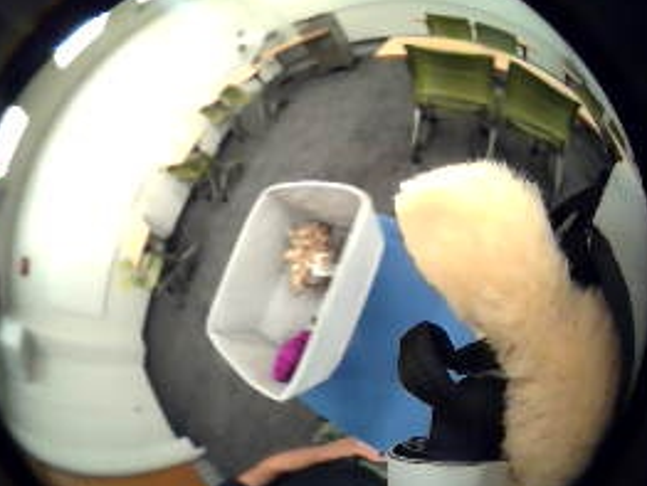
Can you see whether the surface at x=421, y=299 or the surface at x=255, y=326 is farther from the camera?
A: the surface at x=255, y=326
B: the surface at x=421, y=299
A
how far between the surface at x=403, y=282 and the surface at x=421, y=299
A: 4.9 cm
B: 1.2 cm
C: 2.4 cm
A
Is the camera more than 20 cm away from the surface at x=391, y=341?
A: No
B: Yes
B
Let me know the depth of the surface at x=403, y=282.
A: 38.2 cm
B: 25.2 cm
A
Tell me the distance between the surface at x=391, y=341 and the surface at x=374, y=373.
A: 7.6 cm
B: 14.1 cm
A
The surface at x=255, y=326 from the surface at x=393, y=267, distance?
A: 34.5 cm
B: 17.2 cm
A
Distance of the surface at x=411, y=272 from camera < 73 cm?
A: Yes
B: No
A
Guess how far the surface at x=393, y=267 is from the lens.
A: 40.0 cm
B: 72.0 cm
A
